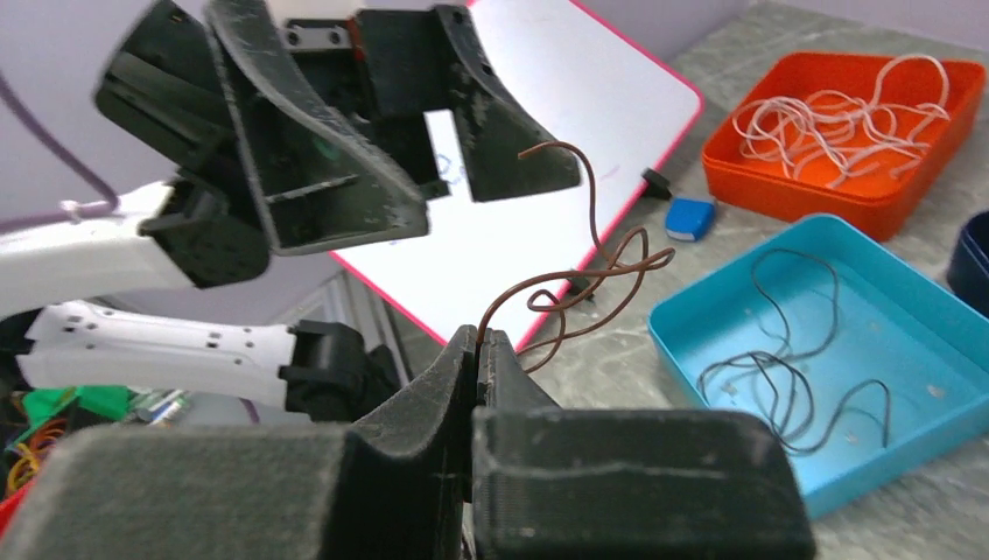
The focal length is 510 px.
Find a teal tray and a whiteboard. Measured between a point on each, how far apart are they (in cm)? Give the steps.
Teal tray: at (911, 337), depth: about 38.9 cm
Whiteboard: at (598, 92), depth: about 58.8 cm
Gap across the image: about 33.4 cm
Depth gap = 58.8 - 38.9 = 19.9 cm
Total distance = sqrt(gap across the image^2 + depth gap^2) = sqrt(33.4^2 + 19.9^2) = 38.9 cm
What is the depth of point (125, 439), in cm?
3.4
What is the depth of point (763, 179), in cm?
48.1
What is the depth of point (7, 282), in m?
0.342
